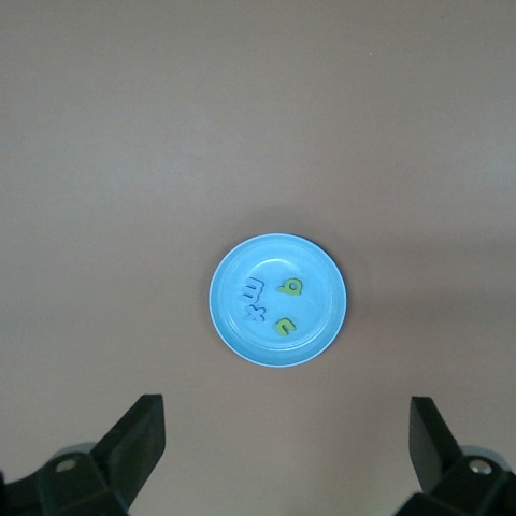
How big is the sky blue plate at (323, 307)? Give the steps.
Actual size ≈ 20.0 cm
Edge pixels: (209, 300), (346, 300)
Size in pixels = 346 − 209 = 137 px
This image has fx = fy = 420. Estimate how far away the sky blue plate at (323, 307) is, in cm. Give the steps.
Depth = focal length × actual size ÷ size in pixels = 420 × 20.0 ÷ 137 = 61.3 cm
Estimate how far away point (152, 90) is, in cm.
58.7
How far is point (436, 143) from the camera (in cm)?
59.9
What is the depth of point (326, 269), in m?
0.62
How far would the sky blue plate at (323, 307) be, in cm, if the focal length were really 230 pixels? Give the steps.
Depth = focal length × actual size ÷ size in pixels = 230 × 20.0 ÷ 137 = 33.6 cm
